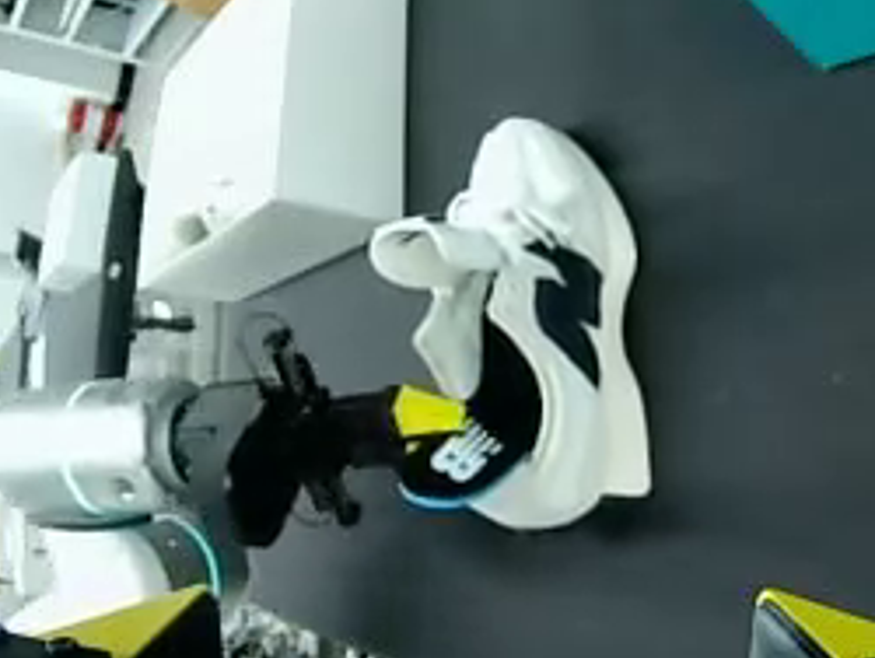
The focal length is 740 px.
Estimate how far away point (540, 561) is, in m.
0.525
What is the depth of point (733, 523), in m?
0.419
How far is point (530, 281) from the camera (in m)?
0.447
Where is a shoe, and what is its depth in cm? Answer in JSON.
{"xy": [530, 260], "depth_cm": 45.5}
